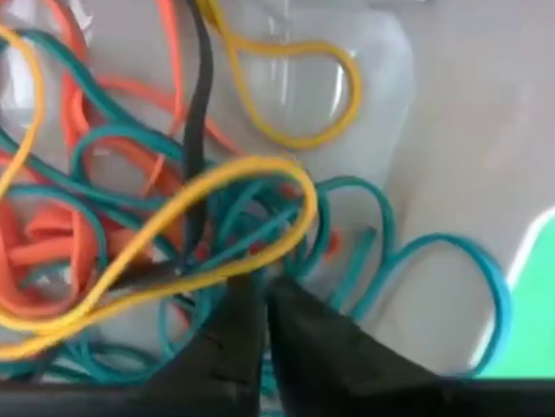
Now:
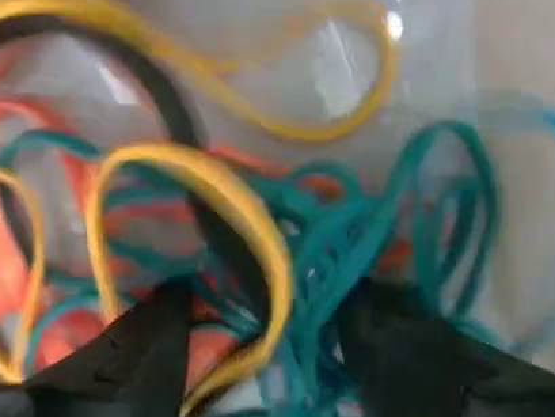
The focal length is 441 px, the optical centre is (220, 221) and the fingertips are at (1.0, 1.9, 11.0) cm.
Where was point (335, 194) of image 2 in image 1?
[289, 195]
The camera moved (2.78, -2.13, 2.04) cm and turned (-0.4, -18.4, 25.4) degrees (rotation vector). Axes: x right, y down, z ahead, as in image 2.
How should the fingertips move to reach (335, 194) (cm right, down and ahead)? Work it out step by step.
In image 1: (289, 195)
Lens distortion: small
Without the rotation = (289, 195) rotated by (0.4, 18.4, -25.4) degrees = (421, 126)
Shift in x = 421 - 335 = 86 px
Pixels from centre = 421 - 220 = 201 px
Depth = (focal length * move right - pixels from centre * move ahead) / shift = (441 * 2.78 - 201 * 2.04) / 86 = (1225.98 - 410.04) / 86 = 815.94 / 86 = 9.5 cm
Right of the camera = (x - centre x) * depth / focal length = (335 - 220) * 9.5 / 441 = 2.5 cm
Down from the camera = (y - centre y) * depth / focal length = (194 - 221) * 9.5 / 441 = -0.6 cm
From the fingertips = (right, down, depth) - fingertips = (2.5, -0.6, 9.5) - (1.0, 1.9, 11.0) = (1.5, -2.5, -1.5) cm
Is that point where the fingertips would close? no
